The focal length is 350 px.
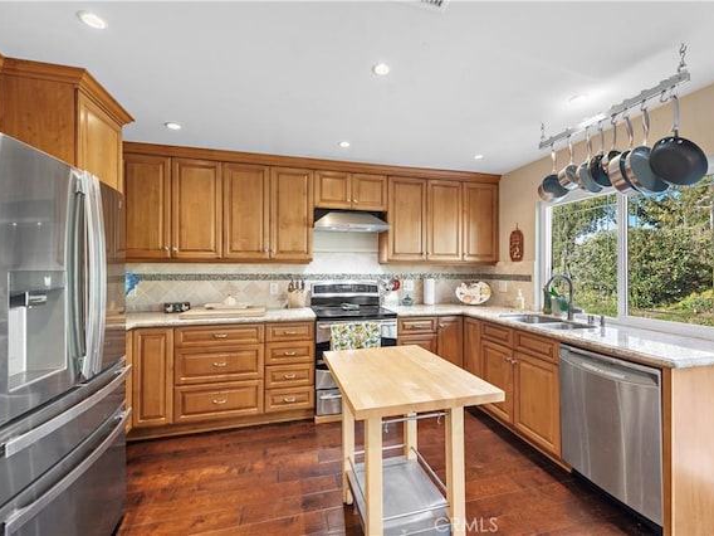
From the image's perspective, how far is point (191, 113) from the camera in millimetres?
2437

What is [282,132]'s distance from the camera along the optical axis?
2752mm

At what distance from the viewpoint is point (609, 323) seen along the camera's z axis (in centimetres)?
260

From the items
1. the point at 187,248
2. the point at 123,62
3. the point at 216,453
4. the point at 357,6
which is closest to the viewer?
the point at 357,6

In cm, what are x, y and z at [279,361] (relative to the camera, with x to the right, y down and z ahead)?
(-66, 81, 306)

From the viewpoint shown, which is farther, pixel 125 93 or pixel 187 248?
pixel 187 248

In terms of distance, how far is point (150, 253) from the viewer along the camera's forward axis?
3.13m

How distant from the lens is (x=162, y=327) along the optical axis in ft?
9.30

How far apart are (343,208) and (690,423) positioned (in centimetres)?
293

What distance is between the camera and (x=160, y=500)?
6.80 ft

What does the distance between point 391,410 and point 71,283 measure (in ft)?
4.23

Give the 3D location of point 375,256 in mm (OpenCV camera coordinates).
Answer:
(212, -134, 3944)

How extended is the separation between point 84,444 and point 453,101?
8.34 feet

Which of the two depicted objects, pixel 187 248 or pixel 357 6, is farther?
pixel 187 248

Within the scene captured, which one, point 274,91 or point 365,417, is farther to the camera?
point 274,91

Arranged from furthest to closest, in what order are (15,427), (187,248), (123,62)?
1. (187,248)
2. (123,62)
3. (15,427)

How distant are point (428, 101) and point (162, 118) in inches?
72.8

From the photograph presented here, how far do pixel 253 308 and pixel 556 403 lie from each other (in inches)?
100

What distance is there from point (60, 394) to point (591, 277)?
345 centimetres

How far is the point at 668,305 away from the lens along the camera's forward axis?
224 centimetres

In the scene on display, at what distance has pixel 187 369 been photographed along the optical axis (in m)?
2.88

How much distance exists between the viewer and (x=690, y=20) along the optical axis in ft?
4.60

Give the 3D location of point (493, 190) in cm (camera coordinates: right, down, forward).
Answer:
(156, -88, 395)
